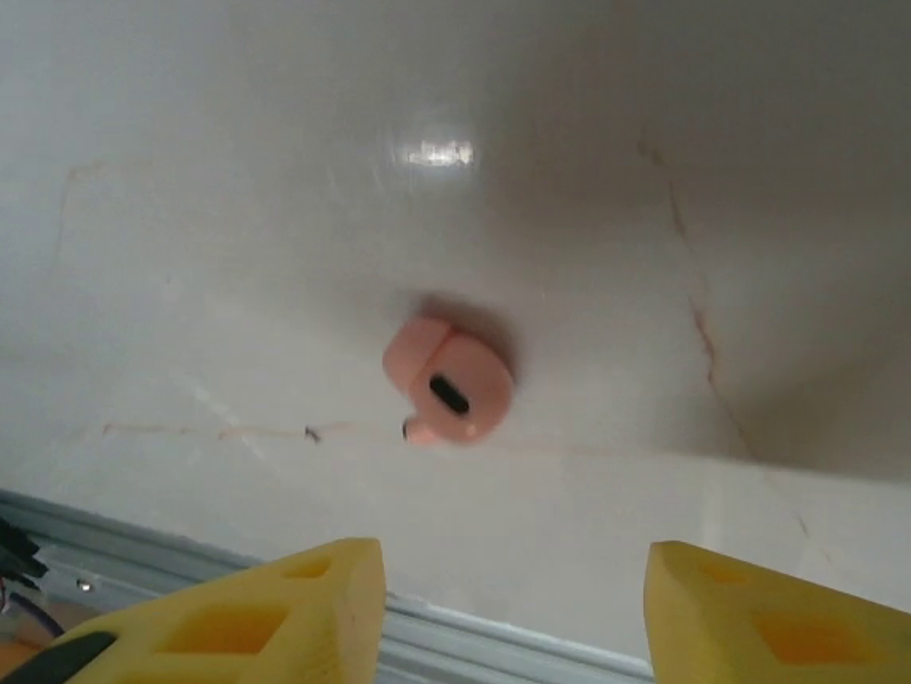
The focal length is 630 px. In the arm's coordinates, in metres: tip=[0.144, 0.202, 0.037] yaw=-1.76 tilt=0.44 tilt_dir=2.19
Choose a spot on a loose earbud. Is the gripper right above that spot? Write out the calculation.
Loose earbud: at (449, 380)
Spot straight below the gripper: (559, 440)
Offset right in the picture ≈ -0.015 m
Offset up in the picture ≈ 0.023 m
Picture right, in the arm's axes = (cos(yaw), sin(yaw)) = (cos(-1.76), sin(-1.76)) = (-0.188, -0.982)
Picture up, in the arm's axes = (-sin(yaw), cos(yaw)) = (0.982, -0.188)
Move = offset right × picture right + offset up × picture up = -0.015 × (-0.188, -0.982) + 0.023 × (0.982, -0.188) = (0.025, 0.010) m
Goal = tip + move = (0.144, 0.202) + (0.025, 0.010) = (0.169, 0.212) m
Length of the move = √(0.025² + 0.010²) = 0.027 m
Lined up (within 0.02 m)? 0.027 ≥ 0.02, so no
